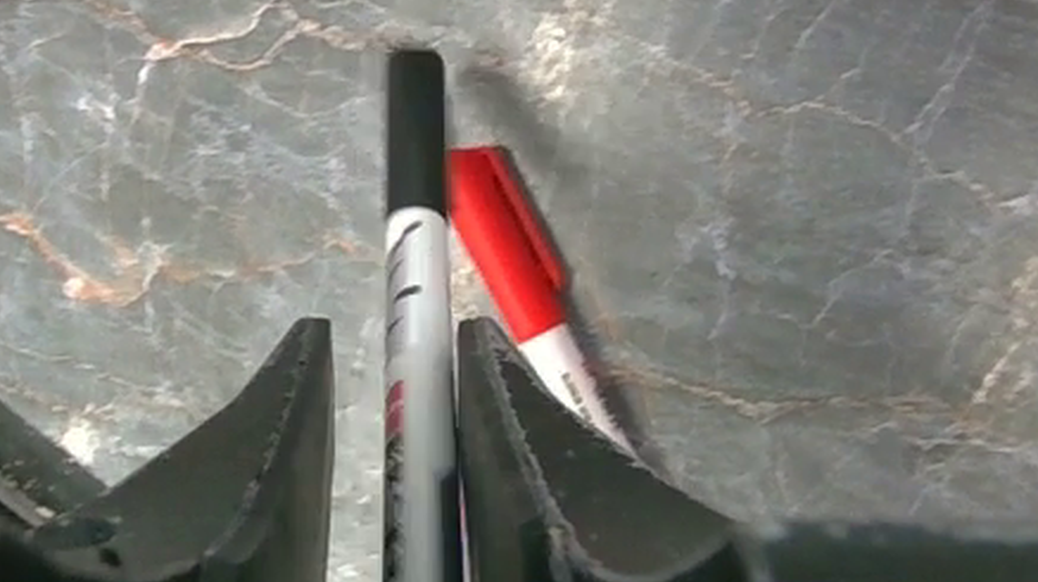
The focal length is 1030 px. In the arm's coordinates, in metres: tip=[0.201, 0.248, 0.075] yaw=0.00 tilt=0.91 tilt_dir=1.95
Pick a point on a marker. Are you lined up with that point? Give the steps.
Marker: at (499, 231)
Spot straight below the gripper: (400, 340)
Gap right in the image: about -0.007 m (measured parallel to the ground, though from here the point appears right of the landing spot)
Gap up in the image: about 0.011 m
Image right, in the arm's axes = (cos(yaw), sin(yaw)) = (cos(0.00), sin(0.00)) = (1.000, 0.000)
Image up, in the arm's axes = (-sin(yaw), cos(yaw)) = (0.000, 1.000)
Move = gap right * image right + gap up * image up = -0.007 * (1.000, 0.000) + 0.011 * (0.000, 1.000) = (-0.007, 0.011) m
Goal = tip + move = (0.201, 0.248) + (-0.007, 0.011) = (0.194, 0.259) m
Distance to move = sqrt((-0.007)^2 + 0.011^2) = 0.013 m
Lined up (within 0.02 m)? 0.013 < 0.02, so yes
